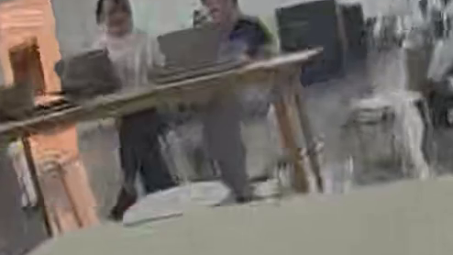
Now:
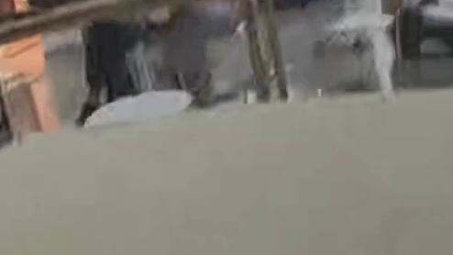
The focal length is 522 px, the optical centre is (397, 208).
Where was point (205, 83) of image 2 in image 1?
[240, 173]
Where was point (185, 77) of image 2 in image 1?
[219, 161]
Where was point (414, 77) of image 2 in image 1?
[444, 146]
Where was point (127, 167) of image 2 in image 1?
out of view
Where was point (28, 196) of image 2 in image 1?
out of view
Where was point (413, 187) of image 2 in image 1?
out of view
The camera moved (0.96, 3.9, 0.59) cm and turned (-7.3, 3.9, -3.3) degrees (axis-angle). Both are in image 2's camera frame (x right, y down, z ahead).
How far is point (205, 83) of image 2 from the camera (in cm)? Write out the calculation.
In image 1: (240, 173)
Lens distortion: too large to triangulate
Depth ~ 244.9 cm
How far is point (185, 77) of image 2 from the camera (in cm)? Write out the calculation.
In image 1: (219, 161)
Lens distortion: too large to triangulate
Depth ~ 237.4 cm
